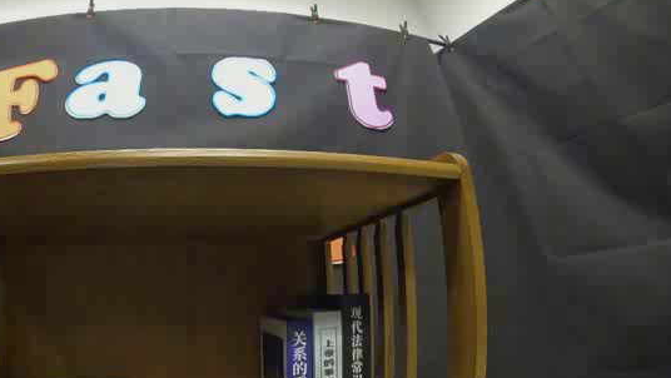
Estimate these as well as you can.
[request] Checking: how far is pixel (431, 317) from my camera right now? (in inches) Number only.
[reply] 43.3
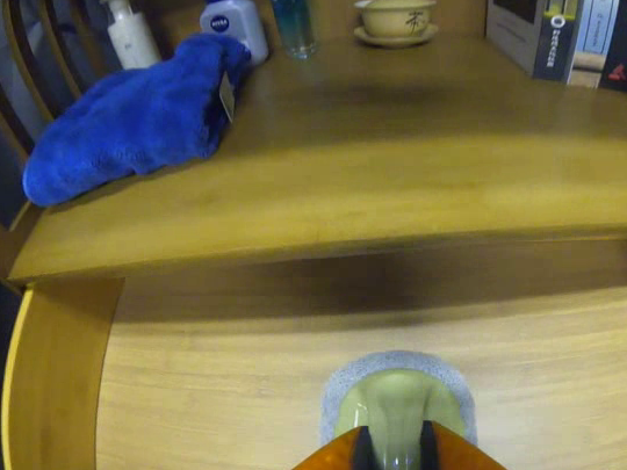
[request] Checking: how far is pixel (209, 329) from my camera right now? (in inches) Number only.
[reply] 12.1
